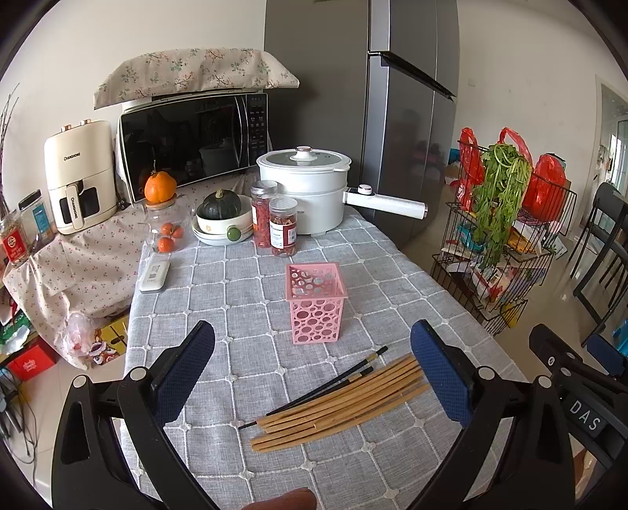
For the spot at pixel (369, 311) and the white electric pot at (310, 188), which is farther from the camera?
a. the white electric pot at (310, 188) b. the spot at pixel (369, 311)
a.
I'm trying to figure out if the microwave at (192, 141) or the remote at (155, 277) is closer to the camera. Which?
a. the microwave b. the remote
b.
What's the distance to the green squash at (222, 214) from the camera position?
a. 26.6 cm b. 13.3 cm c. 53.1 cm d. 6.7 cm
c.
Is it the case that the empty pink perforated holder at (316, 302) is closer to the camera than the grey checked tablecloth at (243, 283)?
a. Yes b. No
a.
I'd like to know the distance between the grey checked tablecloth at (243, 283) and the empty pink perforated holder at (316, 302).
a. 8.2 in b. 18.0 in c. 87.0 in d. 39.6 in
a.
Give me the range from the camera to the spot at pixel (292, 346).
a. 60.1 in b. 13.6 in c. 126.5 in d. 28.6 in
b.
